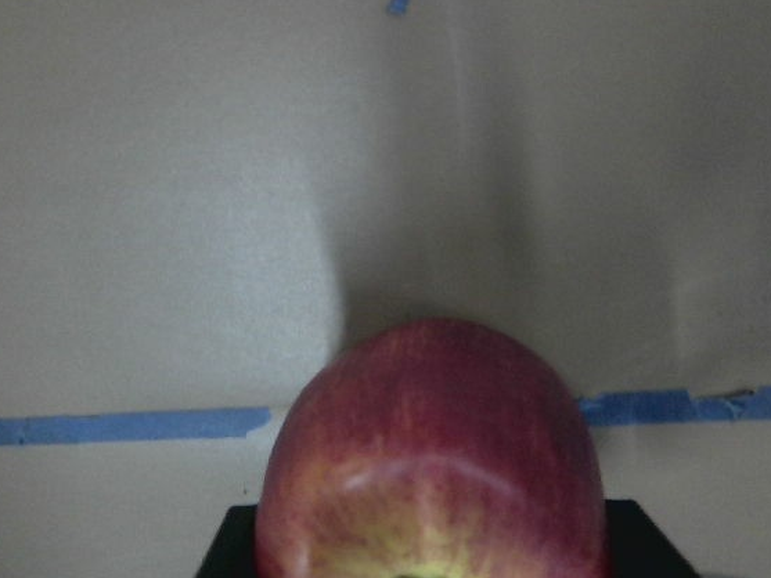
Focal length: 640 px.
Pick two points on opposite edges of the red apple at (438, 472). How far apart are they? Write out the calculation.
Real span ≈ 8.0 cm
Edges: (267, 472), (598, 472)
Span in pixels = 598 − 267 = 331 px
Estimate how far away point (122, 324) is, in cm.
17.9
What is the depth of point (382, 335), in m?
0.167
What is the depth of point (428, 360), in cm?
15.8
